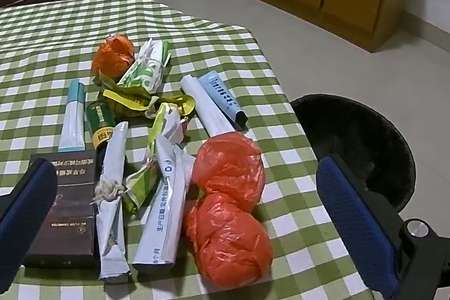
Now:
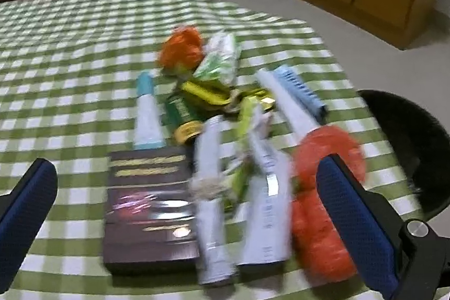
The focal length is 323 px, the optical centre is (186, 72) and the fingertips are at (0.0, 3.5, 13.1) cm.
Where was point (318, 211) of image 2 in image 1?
[207, 217]
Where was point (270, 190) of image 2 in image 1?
[168, 194]
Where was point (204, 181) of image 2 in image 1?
[104, 184]
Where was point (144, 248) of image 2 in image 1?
[51, 242]
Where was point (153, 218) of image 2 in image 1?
[60, 215]
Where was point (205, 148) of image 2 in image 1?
[111, 153]
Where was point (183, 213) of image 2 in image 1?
[85, 212]
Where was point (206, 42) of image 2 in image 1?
[138, 50]
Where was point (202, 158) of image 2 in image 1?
[107, 162]
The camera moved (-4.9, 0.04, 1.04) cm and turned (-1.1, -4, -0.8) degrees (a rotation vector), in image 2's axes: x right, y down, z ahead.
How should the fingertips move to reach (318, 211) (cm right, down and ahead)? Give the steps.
Same point in image 1: (207, 217)
Lens distortion: too large to triangulate
Estimated depth ~ 14.9 cm
Right of the camera ~ 7.0 cm
Down from the camera ~ 7.4 cm
Offset = (right, down, depth) - fingertips = (7.0, 7.4, 14.9) - (0.0, 3.5, 13.1) = (7.0, 3.9, 1.8) cm
Between the fingers? no
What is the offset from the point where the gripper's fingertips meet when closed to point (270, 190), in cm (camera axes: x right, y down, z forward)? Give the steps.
Same point in image 1: (168, 194)
Lens distortion: too large to triangulate
Estimated depth ~ 17.3 cm
Right of the camera ~ 4.8 cm
Down from the camera ~ 6.8 cm
Offset = (right, down, depth) - fingertips = (4.8, 6.8, 17.3) - (0.0, 3.5, 13.1) = (4.8, 3.3, 4.2) cm
Between the fingers? no
